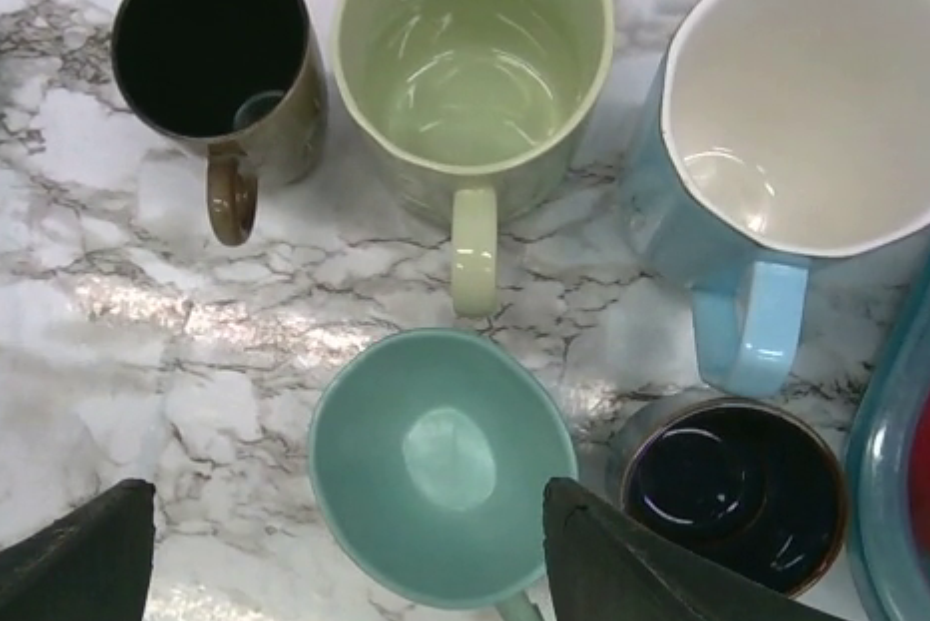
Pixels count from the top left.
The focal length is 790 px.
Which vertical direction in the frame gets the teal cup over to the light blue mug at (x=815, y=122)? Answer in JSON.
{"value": "up"}

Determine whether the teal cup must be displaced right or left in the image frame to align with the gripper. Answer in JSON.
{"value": "left"}

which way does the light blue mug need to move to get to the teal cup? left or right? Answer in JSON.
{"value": "left"}

